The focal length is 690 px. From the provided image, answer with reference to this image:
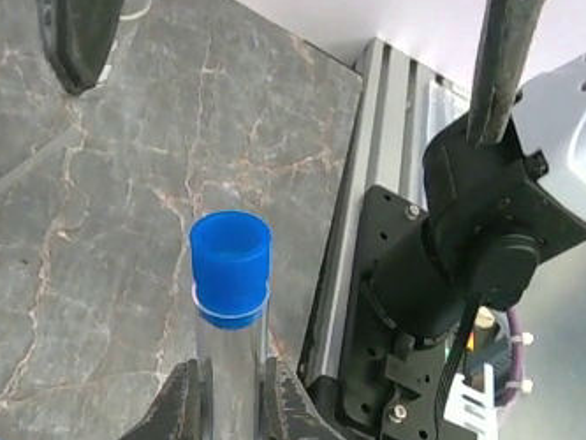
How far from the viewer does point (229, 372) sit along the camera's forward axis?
117mm

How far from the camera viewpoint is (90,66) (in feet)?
0.404

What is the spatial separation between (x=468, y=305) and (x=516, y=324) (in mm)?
127

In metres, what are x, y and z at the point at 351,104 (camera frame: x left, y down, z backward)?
(-0.047, -0.094, -0.586)

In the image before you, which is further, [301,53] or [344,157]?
[301,53]

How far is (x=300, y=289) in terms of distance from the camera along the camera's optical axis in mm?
431

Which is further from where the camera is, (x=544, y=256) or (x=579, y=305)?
(x=579, y=305)

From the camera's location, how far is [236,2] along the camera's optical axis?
0.591m

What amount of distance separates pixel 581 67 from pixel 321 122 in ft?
0.788

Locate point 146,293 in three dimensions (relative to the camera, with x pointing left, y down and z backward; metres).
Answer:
(0.080, 0.040, -0.371)

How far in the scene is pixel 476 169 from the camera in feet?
1.170

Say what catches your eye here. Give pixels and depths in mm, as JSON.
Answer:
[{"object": "blue cap", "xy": [231, 259], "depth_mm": 101}]

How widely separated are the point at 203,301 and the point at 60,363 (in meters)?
0.241

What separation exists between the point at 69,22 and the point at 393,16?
22.63 inches

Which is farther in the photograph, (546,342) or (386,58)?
(386,58)

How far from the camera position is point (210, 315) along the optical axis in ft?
0.356

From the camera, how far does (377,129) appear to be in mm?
582

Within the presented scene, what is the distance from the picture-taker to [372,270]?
0.449m
